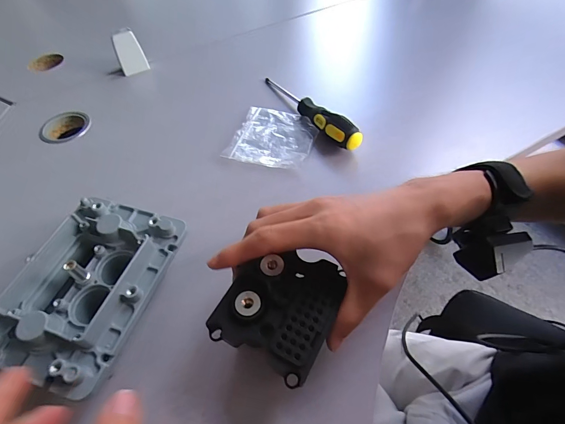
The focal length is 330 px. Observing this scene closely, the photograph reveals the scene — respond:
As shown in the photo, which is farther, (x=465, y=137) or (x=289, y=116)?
(x=465, y=137)

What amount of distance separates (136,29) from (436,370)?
1299 millimetres

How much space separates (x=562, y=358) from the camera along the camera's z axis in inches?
13.52

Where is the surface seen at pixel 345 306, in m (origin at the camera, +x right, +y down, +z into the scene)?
(0.043, 0.065, 0.226)

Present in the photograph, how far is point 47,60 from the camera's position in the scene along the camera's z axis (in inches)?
23.62

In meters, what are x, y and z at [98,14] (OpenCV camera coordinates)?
(-0.612, -0.655, 1.091)

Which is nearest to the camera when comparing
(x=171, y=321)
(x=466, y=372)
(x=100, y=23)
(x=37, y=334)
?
(x=37, y=334)

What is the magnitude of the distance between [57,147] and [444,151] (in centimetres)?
101.3

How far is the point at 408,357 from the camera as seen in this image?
393mm

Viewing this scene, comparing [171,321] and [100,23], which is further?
[100,23]

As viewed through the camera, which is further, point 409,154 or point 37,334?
point 409,154

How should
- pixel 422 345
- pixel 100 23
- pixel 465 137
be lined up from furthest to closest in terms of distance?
pixel 100 23
pixel 465 137
pixel 422 345

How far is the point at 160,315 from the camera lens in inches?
11.63

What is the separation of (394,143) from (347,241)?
0.867 metres

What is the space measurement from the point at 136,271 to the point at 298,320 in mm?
143

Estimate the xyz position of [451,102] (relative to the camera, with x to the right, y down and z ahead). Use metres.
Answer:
(0.489, -0.316, 0.953)

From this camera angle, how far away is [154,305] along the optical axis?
0.983ft

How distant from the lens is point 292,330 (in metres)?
0.222

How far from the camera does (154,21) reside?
1.115 m

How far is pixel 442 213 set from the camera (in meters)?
0.239

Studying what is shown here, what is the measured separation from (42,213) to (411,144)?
0.941 m

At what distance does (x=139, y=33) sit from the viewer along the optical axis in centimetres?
114.5

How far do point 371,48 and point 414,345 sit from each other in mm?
666
